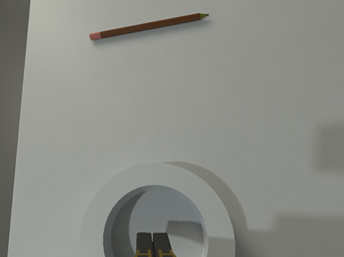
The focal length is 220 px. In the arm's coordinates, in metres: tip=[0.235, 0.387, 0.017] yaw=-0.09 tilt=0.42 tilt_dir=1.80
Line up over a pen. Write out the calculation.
Pen: pixel (147, 25)
Going straight down, the gripper lands at: (154, 237)
Error right in the image ≈ -0.005 m
Error up in the image ≈ 0.224 m
Image right, in the arm's axes = (cos(yaw), sin(yaw)) = (cos(-0.09), sin(-0.09)) = (0.996, -0.090)
Image up, in the arm's axes = (-sin(yaw), cos(yaw)) = (0.090, 0.996)
Move = error right × image right + error up × image up = -0.005 × (0.996, -0.090) + 0.224 × (0.090, 0.996) = (0.015, 0.224) m
Goal = tip + move = (0.235, 0.387) + (0.015, 0.224) = (0.250, 0.611) m
Distance to move = √(0.015² + 0.224²) = 0.225 m
Lined up already (within 0.02 m)? 0.225 ≥ 0.02, so no
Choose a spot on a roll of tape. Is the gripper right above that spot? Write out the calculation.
Roll of tape: pixel (139, 182)
Going straight down, the gripper lands at: (154, 237)
Error right in the image ≈ -0.010 m
Error up in the image ≈ 0.042 m
Image right, in the arm's axes = (cos(yaw), sin(yaw)) = (cos(-0.09), sin(-0.09)) = (0.996, -0.090)
Image up, in the arm's axes = (-sin(yaw), cos(yaw)) = (0.090, 0.996)
Move = error right × image right + error up × image up = -0.010 × (0.996, -0.090) + 0.042 × (0.090, 0.996) = (-0.006, 0.043) m
Goal = tip + move = (0.235, 0.387) + (-0.006, 0.043) = (0.229, 0.430) m
Distance to move = √((-0.006)² + 0.043²) = 0.043 m
Lined up (within 0.02 m)? 0.043 ≥ 0.02, so no
